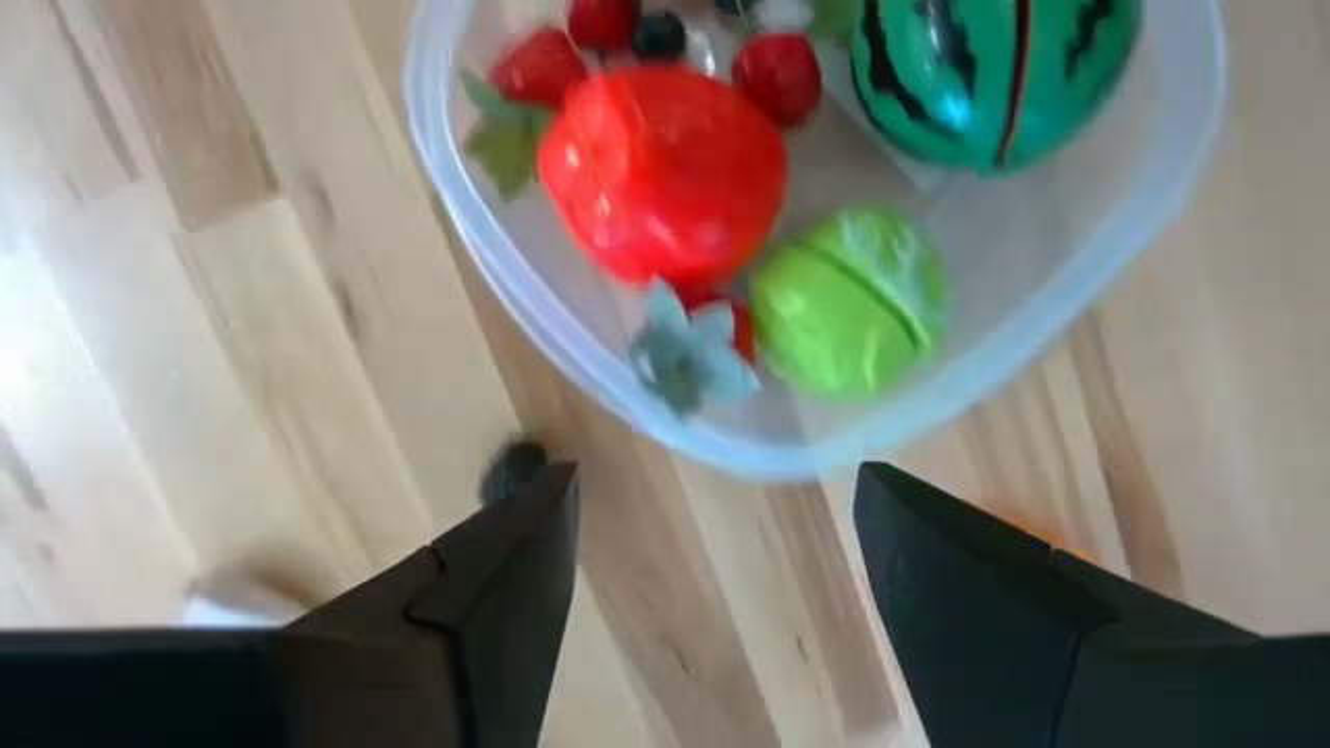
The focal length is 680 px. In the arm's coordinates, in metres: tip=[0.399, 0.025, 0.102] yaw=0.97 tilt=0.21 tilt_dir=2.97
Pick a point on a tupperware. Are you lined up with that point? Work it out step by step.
Tupperware: pixel (819, 424)
Where the gripper would land: (733, 401)
Error right in the image ≈ 0.028 m
Error up in the image ≈ -0.012 m
Image right, in the arm's axes = (cos(yaw), sin(yaw)) = (cos(0.97), sin(0.97)) = (0.565, 0.825)
Image up, in the arm's axes = (-sin(yaw), cos(yaw)) = (-0.825, 0.565)
Move = error right × image right + error up × image up = 0.028 × (0.565, 0.825) + (-0.012) × (-0.825, 0.565) = (0.026, 0.016) m
Target = tip + move = (0.399, 0.025) + (0.026, 0.016) = (0.425, 0.041) m
Distance to move = √(0.026² + 0.016²) = 0.031 m
Lined up (within 0.02 m)? 0.031 ≥ 0.02, so no
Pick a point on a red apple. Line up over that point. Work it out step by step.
Red apple: pixel (670, 171)
Where the gripper would land: (733, 401)
Error right in the image ≈ -0.015 m
Error up in the image ≈ 0.060 m
Image right, in the arm's axes = (cos(yaw), sin(yaw)) = (cos(0.97), sin(0.97)) = (0.565, 0.825)
Image up, in the arm's axes = (-sin(yaw), cos(yaw)) = (-0.825, 0.565)
Move = error right × image right + error up × image up = -0.015 × (0.565, 0.825) + 0.060 × (-0.825, 0.565) = (-0.058, 0.022) m
Target = tip + move = (0.399, 0.025) + (-0.058, 0.022) = (0.341, 0.047) m
Distance to move = √((-0.058)² + 0.022²) = 0.062 m
Lined up already (within 0.02 m)? 0.062 ≥ 0.02, so no
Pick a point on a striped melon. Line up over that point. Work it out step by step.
Striped melon: pixel (994, 77)
Where the gripper would land: (733, 401)
Error right in the image ≈ 0.057 m
Error up in the image ≈ 0.079 m
Image right, in the arm's axes = (cos(yaw), sin(yaw)) = (cos(0.97), sin(0.97)) = (0.565, 0.825)
Image up, in the arm's axes = (-sin(yaw), cos(yaw)) = (-0.825, 0.565)
Move = error right × image right + error up × image up = 0.057 × (0.565, 0.825) + 0.079 × (-0.825, 0.565) = (-0.033, 0.092) m
Target = tip + move = (0.399, 0.025) + (-0.033, 0.092) = (0.366, 0.117) m
Distance to move = √((-0.033)² + 0.092²) = 0.098 m
Lined up already (within 0.02 m)? 0.098 ≥ 0.02, so no
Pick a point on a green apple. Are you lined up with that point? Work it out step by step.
Green apple: pixel (850, 308)
Where the gripper would land: (733, 401)
Error right in the image ≈ 0.030 m
Error up in the image ≈ 0.028 m
Image right, in the arm's axes = (cos(yaw), sin(yaw)) = (cos(0.97), sin(0.97)) = (0.565, 0.825)
Image up, in the arm's axes = (-sin(yaw), cos(yaw)) = (-0.825, 0.565)
Move = error right × image right + error up × image up = 0.030 × (0.565, 0.825) + 0.028 × (-0.825, 0.565) = (-0.006, 0.041) m
Target = tip + move = (0.399, 0.025) + (-0.006, 0.041) = (0.393, 0.066) m
Distance to move = √((-0.006)² + 0.041²) = 0.041 m
Lined up (within 0.02 m)? 0.041 ≥ 0.02, so no
